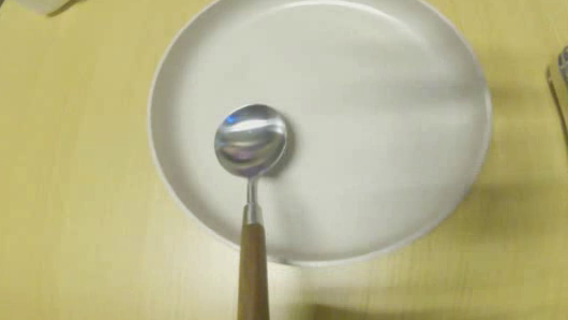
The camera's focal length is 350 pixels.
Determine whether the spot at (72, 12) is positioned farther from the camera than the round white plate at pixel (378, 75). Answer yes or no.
yes

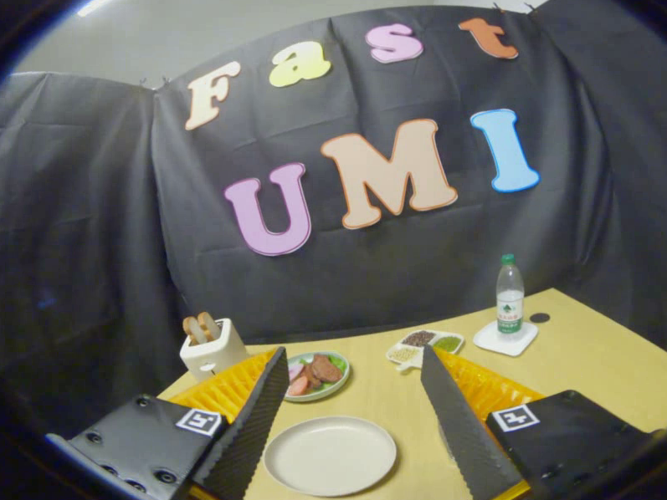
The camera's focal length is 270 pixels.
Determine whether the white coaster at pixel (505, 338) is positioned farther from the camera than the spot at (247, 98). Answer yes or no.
no

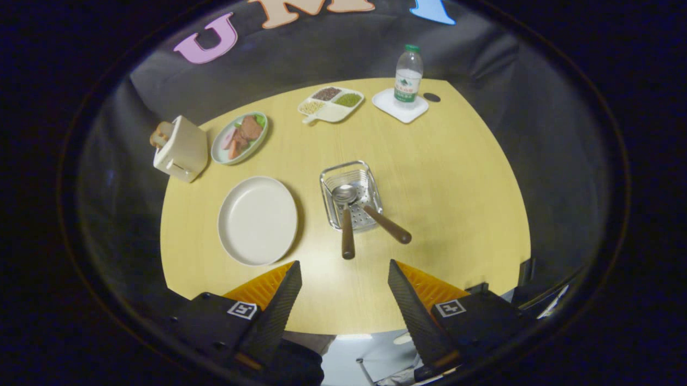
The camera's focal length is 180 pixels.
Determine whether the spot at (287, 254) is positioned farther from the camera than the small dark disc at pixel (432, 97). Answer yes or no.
no

